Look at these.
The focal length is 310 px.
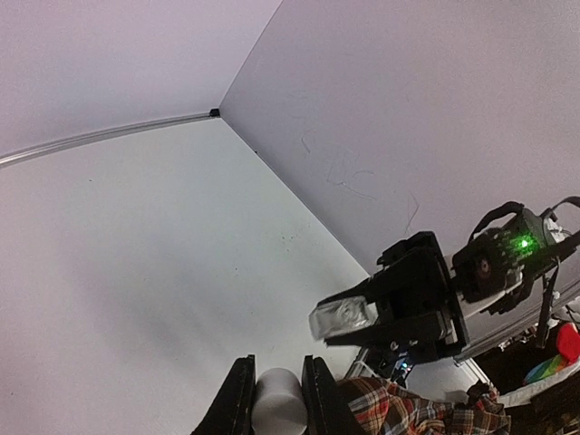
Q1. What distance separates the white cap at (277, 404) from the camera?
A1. 7.0 cm

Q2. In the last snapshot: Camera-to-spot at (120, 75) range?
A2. 54.6 cm

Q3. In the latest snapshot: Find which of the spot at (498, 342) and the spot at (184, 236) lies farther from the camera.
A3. the spot at (498, 342)

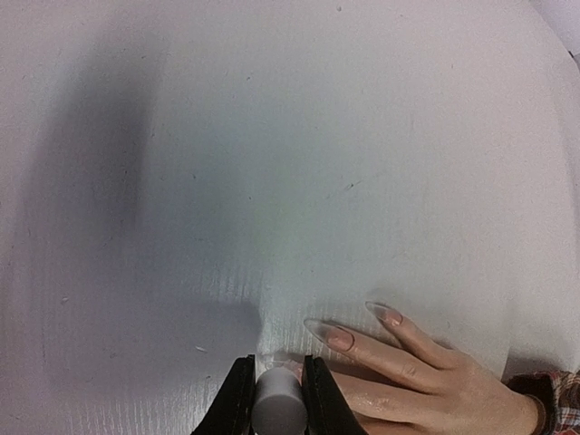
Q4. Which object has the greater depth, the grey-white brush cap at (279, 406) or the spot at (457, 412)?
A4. the spot at (457, 412)

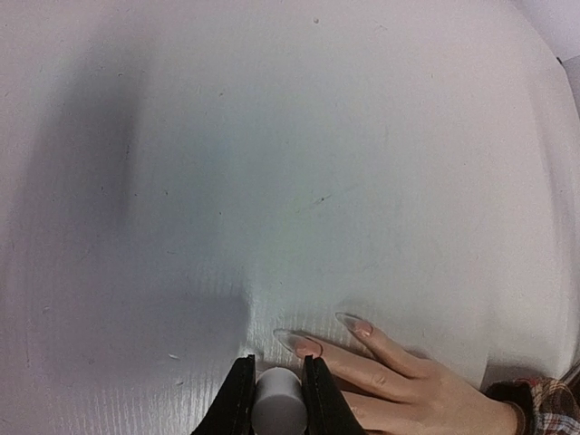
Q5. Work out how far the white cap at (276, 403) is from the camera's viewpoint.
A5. 6.6 cm

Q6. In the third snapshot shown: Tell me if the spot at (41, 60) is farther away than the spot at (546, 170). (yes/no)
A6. no

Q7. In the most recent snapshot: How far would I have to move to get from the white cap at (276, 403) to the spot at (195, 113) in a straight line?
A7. 12.4 cm

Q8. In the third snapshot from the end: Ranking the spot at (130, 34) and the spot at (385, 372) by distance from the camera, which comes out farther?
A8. the spot at (385, 372)

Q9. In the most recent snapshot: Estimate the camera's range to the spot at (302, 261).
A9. 15.0 cm

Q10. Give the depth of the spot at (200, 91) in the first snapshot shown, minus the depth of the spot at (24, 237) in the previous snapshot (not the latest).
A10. 69.3 cm

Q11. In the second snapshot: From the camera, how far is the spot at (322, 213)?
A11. 14.5 cm

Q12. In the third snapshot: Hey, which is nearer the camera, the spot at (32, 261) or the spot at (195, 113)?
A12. the spot at (32, 261)

